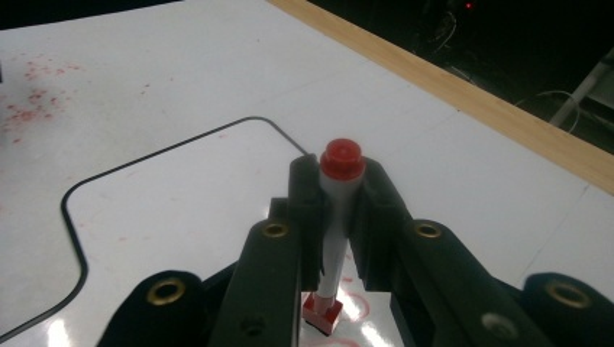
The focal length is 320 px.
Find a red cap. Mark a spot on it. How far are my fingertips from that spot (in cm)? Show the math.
Where the fingertips would meet: at (331, 191), depth ≈ 11.2 cm
Red cap: at (342, 162), depth ≈ 8.3 cm
Ahead = object depth − fingertip depth = 8.3 − 11.2 = -2.9 cm
Right of the fingertips ≈ 0.1 cm
Down from the fingertips ≈ -0.9 cm
Straight-line distance = √(ahead² + right² + down²) = √((-2.9)² + 0.1² + (-0.9)²) = 3.0 cm
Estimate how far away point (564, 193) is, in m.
0.244
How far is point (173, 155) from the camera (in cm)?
23.6
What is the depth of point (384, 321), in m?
0.164
